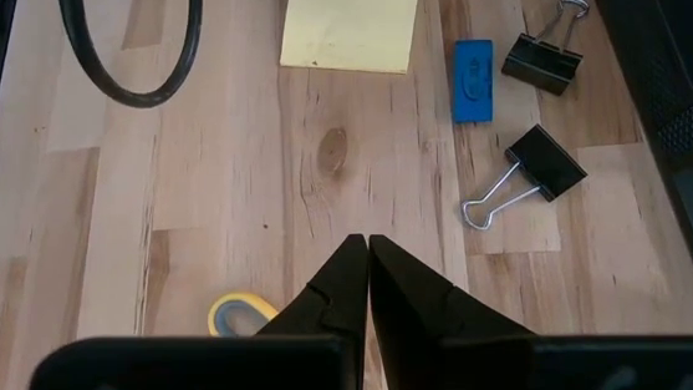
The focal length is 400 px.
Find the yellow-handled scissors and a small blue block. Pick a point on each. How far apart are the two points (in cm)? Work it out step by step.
Yellow-handled scissors: pixel (235, 302), depth ≈ 20.7 cm
Small blue block: pixel (473, 59), depth ≈ 21.4 cm
Offset across the image ≈ 17.8 cm
Depth offset = 21.4 − 20.7 = 0.7 cm
Distance = √(offset across the image² + depth offset²) = √(17.8² + 0.7²) = 17.8 cm
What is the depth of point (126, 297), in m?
0.230
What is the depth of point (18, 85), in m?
0.289
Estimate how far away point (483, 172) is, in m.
0.204
